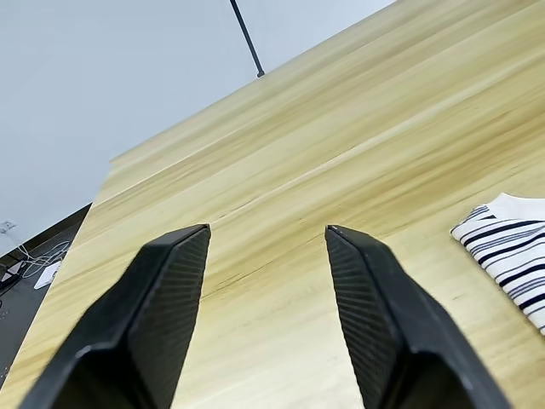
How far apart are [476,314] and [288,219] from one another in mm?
190

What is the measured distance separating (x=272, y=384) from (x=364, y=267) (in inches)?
6.71

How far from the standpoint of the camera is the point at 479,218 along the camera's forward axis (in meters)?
0.206

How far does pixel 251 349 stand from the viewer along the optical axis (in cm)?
21.7

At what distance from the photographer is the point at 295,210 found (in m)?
0.313

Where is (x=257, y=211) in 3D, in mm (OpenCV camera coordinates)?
(-24, -10, 340)

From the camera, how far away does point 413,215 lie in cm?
24.3

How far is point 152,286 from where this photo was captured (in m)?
0.061

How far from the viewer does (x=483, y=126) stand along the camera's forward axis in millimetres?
283

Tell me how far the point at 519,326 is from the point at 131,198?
0.601 meters

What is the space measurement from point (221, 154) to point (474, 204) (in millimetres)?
417

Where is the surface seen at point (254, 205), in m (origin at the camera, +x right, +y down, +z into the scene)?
(-0.029, -0.018, 0.351)

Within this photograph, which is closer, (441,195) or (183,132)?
(441,195)

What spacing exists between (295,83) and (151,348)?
0.672 metres

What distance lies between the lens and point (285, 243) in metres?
0.282

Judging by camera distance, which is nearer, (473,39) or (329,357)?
(329,357)

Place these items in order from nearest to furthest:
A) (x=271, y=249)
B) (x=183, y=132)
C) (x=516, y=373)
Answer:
(x=516, y=373) < (x=271, y=249) < (x=183, y=132)

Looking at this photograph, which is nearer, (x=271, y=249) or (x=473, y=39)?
(x=271, y=249)

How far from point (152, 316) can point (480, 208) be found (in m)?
0.250

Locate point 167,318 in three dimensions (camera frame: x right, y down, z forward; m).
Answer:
(-0.027, 0.025, 0.065)

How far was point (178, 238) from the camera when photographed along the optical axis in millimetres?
78

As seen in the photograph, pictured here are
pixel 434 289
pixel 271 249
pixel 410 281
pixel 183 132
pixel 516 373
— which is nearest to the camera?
pixel 410 281

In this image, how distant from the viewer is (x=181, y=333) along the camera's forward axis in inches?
2.97
